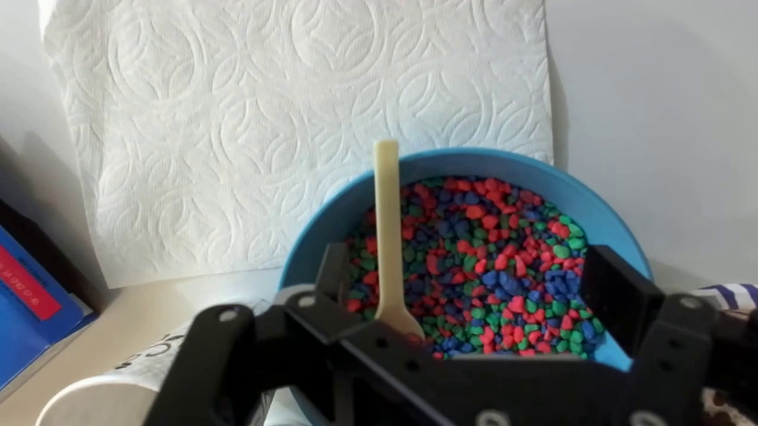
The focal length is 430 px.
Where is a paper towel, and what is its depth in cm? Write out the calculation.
Position in the image: (266, 119)
Endpoints: (73, 141), (551, 123)
Size in pixels = sqrt((551 - 73)**2 + (141 - 123)**2) = 478 px
Real size ~ 28.2 cm
Depth = focal length * real size / size in pixels = 430 * 28.2 / 478 = 25.4 cm
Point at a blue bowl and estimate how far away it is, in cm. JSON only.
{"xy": [568, 189], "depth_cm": 18.9}
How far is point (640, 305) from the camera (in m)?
0.126
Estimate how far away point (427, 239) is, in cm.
22.5
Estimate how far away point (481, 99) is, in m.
0.239
